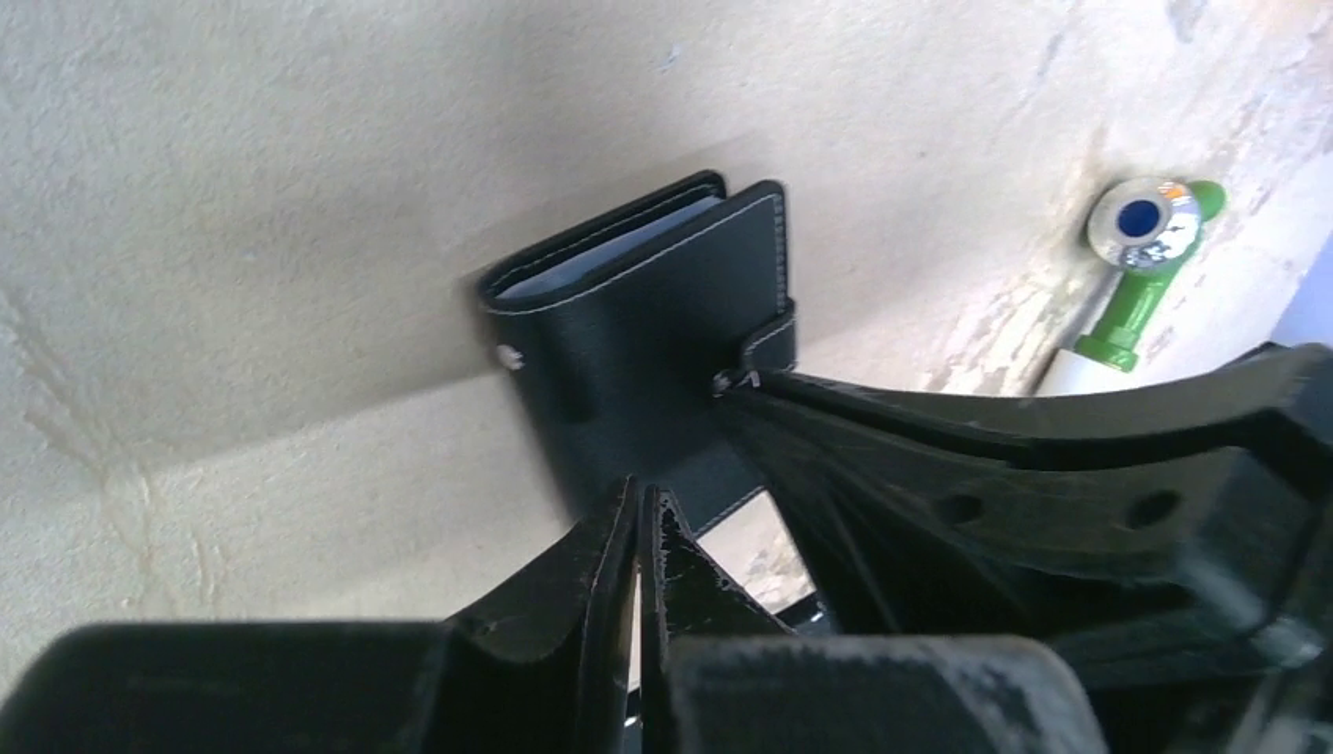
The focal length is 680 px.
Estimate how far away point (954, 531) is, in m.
0.12
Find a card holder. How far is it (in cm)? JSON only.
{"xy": [635, 307], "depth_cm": 16.2}
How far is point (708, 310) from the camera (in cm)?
17.5
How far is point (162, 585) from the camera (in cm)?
14.8
